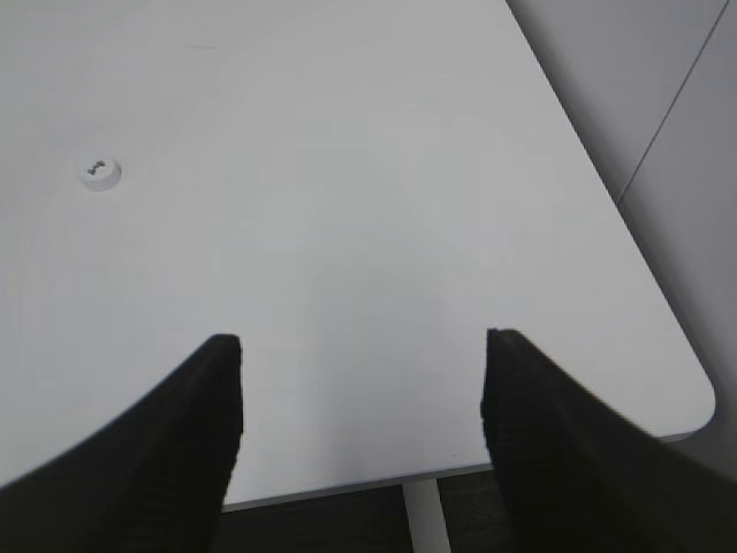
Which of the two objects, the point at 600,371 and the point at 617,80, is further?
the point at 617,80

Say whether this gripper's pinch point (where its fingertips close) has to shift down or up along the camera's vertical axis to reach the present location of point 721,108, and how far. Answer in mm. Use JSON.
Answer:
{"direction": "up", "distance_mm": 110}

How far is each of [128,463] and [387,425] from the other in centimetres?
27.3

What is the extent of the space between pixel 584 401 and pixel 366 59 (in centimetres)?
51.1

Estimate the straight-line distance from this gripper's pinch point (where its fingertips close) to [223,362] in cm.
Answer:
3.2

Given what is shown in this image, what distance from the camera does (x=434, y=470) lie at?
31.9 cm

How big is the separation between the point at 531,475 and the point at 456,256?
1.039 ft

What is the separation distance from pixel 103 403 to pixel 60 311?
0.266 feet

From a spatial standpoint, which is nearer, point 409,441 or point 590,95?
point 409,441

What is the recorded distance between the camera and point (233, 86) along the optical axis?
528 millimetres

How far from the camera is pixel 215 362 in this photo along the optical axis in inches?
4.01

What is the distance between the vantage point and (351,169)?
46.1 centimetres

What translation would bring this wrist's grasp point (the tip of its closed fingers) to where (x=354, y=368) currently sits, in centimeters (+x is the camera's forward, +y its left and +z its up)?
(23.5, 1.0, -4.5)

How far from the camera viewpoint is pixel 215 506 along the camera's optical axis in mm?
101

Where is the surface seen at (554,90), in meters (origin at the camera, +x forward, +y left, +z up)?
(0.550, -0.178, 0.160)

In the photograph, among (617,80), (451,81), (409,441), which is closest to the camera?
(409,441)

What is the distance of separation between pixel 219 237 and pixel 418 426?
20.1 centimetres

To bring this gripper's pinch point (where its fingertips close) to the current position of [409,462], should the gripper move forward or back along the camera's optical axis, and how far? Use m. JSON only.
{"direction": "forward", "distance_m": 0.200}

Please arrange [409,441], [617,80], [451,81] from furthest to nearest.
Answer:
[451,81] → [617,80] → [409,441]

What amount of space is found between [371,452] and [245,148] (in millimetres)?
276

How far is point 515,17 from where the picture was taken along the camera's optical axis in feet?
2.07

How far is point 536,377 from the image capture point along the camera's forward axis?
9.5cm

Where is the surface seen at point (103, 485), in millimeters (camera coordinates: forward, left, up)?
(69, 32, -28)

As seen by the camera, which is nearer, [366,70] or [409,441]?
[409,441]

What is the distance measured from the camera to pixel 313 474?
0.32 m

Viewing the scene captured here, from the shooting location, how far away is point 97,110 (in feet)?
1.67

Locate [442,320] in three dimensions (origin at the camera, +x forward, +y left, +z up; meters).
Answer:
(0.375, -0.048, -0.043)
